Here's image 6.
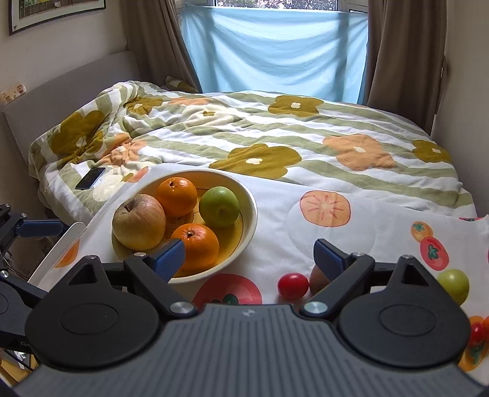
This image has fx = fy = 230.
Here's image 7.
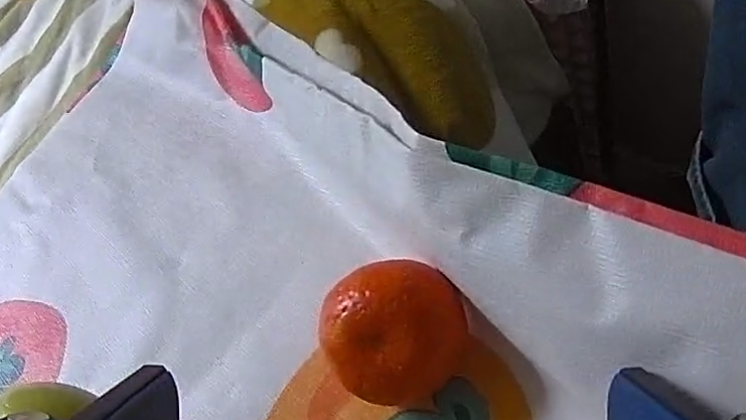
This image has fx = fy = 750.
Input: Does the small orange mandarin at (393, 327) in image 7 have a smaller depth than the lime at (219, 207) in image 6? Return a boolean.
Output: true
